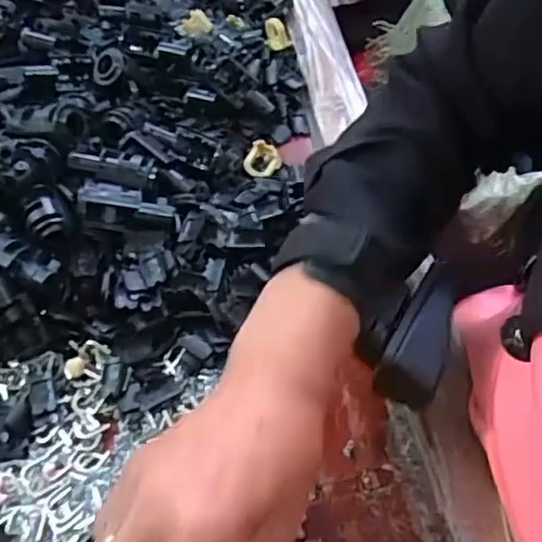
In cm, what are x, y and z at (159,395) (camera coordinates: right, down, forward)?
(-5.9, 6.7, 33.0)

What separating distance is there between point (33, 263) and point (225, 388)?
153 millimetres

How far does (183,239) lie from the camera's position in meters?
0.368

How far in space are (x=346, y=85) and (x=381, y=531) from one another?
33.3 cm

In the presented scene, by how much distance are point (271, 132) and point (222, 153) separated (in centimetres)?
6.1

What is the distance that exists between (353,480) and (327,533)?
0.031 m

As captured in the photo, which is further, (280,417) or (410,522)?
(410,522)

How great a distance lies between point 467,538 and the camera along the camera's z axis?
11.36 inches

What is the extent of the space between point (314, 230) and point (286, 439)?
95mm

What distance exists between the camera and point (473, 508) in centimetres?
29.6

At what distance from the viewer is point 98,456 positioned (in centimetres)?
32.6

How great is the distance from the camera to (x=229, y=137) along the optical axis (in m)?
0.461

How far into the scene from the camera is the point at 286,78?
49.0 cm

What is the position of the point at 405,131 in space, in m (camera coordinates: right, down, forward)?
(0.063, -0.064, 0.285)

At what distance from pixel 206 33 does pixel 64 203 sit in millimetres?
223

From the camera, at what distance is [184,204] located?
381 millimetres

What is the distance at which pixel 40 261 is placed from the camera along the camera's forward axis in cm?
34.9

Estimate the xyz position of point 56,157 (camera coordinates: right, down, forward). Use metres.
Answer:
(-0.128, -0.068, 0.376)

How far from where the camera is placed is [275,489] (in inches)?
8.82
